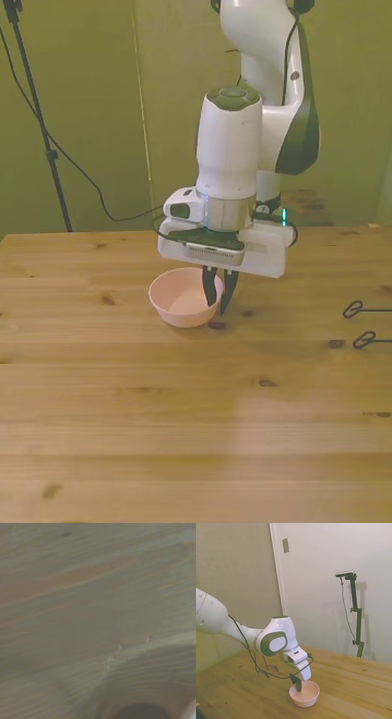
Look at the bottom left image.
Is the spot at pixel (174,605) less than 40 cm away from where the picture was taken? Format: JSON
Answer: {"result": true}
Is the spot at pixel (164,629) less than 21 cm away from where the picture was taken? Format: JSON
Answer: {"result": true}
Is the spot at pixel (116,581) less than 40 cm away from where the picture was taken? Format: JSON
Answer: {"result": true}
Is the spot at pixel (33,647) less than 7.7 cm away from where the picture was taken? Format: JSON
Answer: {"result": false}
